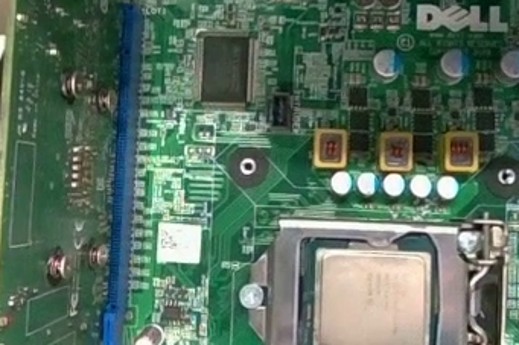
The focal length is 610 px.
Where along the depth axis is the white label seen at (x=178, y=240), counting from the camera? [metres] 0.180 m
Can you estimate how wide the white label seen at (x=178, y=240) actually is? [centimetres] 1.3 cm
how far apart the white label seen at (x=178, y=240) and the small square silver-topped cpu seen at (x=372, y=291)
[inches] 2.3 in
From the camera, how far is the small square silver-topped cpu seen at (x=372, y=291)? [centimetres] 17.0 cm
